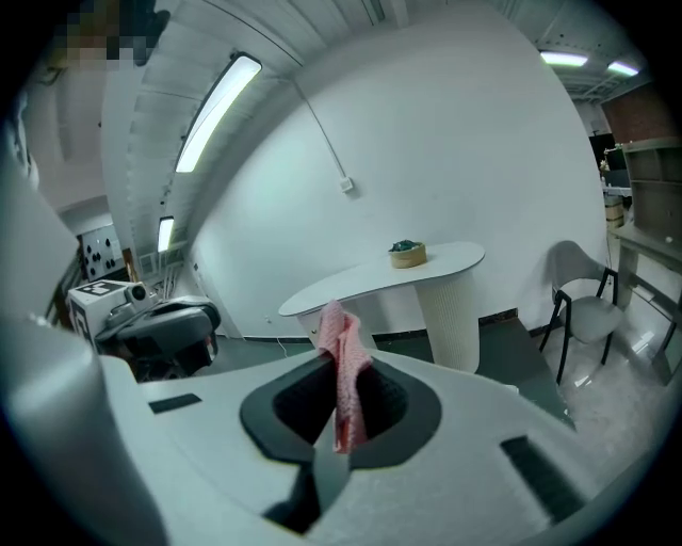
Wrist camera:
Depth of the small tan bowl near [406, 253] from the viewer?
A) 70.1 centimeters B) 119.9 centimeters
A) 70.1 centimeters

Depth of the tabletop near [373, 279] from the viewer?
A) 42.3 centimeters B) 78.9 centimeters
B) 78.9 centimeters

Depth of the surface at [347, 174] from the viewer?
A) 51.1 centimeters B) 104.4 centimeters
B) 104.4 centimeters

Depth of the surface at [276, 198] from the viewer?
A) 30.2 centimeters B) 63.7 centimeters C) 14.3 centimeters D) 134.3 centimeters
D) 134.3 centimeters

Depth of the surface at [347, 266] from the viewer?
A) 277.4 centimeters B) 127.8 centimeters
B) 127.8 centimeters

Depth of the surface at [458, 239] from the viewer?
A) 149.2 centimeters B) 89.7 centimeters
B) 89.7 centimeters

